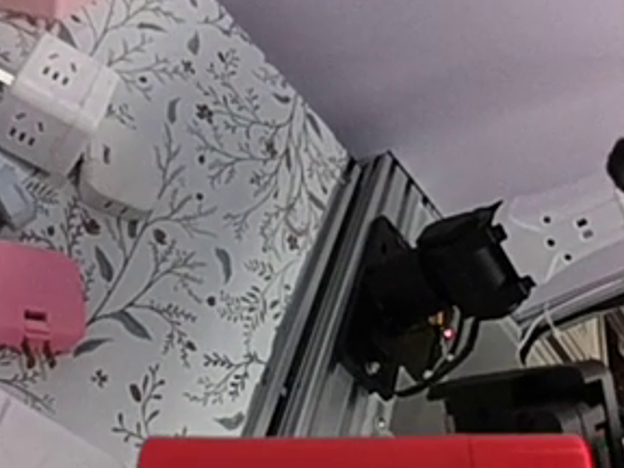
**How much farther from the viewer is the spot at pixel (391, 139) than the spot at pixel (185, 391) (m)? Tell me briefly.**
The spot at pixel (391, 139) is farther by 0.362 metres.

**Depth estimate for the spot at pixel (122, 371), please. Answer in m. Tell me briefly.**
It's 0.423 metres away.

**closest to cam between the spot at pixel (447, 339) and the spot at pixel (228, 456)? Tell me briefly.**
That's the spot at pixel (228, 456).

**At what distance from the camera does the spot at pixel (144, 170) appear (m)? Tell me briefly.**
Close to 0.497 metres.

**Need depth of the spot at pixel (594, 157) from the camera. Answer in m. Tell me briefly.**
Close to 0.768 metres.

